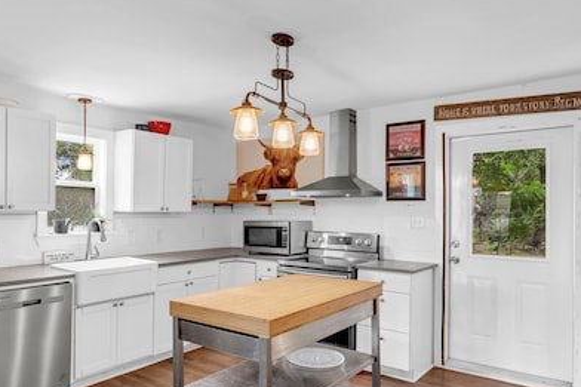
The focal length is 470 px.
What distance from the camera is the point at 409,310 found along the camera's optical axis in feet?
12.6

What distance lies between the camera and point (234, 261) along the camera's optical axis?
15.7 feet

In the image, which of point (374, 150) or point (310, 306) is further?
point (374, 150)

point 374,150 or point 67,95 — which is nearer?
point 67,95

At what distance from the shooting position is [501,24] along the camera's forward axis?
108 inches

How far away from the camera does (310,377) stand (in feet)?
8.44

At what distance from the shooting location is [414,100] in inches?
174

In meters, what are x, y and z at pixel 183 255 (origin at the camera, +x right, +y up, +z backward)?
(-1.11, -0.64, -4.64)

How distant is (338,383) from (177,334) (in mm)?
919

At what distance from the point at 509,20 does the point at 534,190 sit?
1.78 meters

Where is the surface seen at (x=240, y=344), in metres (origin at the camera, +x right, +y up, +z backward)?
(-0.23, -0.69, -2.07)

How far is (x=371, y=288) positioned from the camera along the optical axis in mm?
2843

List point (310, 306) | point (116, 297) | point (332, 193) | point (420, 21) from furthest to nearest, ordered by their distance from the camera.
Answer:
1. point (332, 193)
2. point (116, 297)
3. point (420, 21)
4. point (310, 306)

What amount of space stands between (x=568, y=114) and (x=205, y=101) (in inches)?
114

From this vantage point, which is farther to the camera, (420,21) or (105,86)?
(105,86)

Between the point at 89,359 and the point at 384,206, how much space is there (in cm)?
294

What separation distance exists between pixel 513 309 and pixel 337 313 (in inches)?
85.2

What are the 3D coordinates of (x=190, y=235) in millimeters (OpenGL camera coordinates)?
(-1149, -474, -5183)

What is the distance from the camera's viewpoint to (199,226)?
5312 millimetres

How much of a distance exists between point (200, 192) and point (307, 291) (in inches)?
118

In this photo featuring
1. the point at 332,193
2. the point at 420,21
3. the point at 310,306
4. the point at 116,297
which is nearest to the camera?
the point at 310,306

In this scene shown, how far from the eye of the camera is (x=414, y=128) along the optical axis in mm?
4454

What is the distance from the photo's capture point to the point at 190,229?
204 inches
